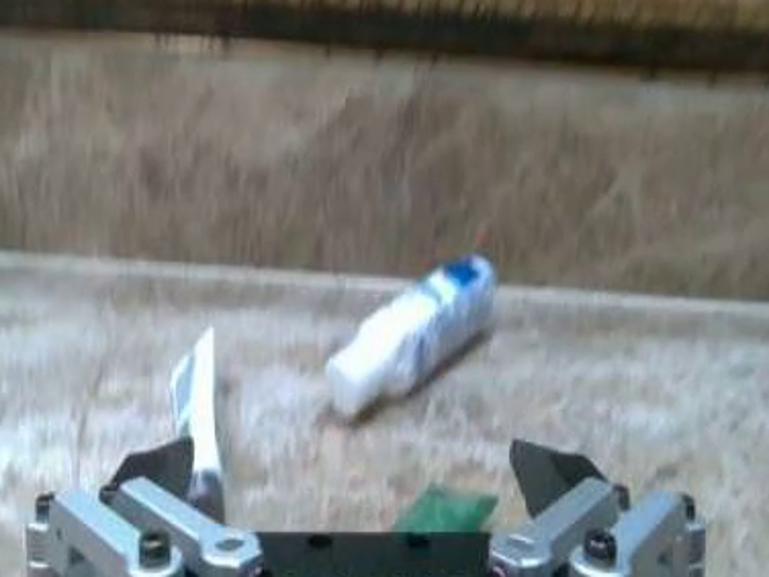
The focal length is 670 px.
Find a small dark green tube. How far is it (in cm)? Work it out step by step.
Position in the image: (438, 508)
Opposite edges: (408, 509), (493, 509)
Apparent size = 493 − 408 = 85 px
Actual size ≈ 4.0 cm
Distance from the camera = focal length × actual size / apparent size = 670 × 4.0 / 85 = 31.5 cm
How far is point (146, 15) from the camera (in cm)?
46.2
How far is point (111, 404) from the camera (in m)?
0.37
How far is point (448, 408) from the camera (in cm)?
38.3
